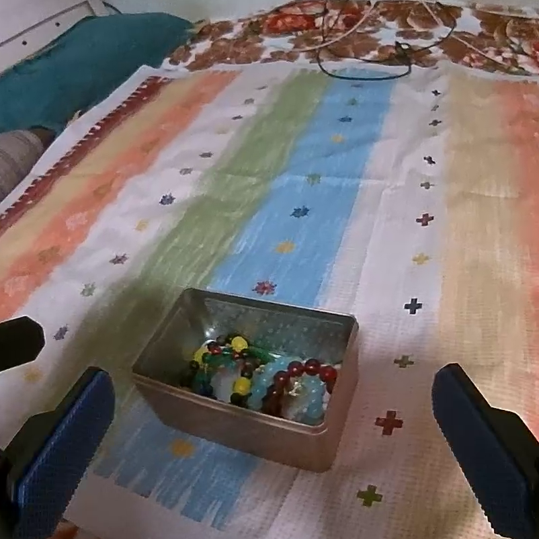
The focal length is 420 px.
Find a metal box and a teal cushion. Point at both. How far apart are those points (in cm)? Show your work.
Metal box: pixel (200, 315), depth ≈ 34.2 cm
Teal cushion: pixel (73, 72), depth ≈ 82.3 cm
Difference across the image ≈ 65.1 cm
Depth difference = 82.3 - 34.2 = 48.1 cm
Total distance = √(difference across the image² + depth difference²) = √(65.1² + 48.1²) = 80.9 cm
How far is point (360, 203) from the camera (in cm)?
46.4
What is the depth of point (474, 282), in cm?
35.8
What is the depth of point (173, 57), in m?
0.993
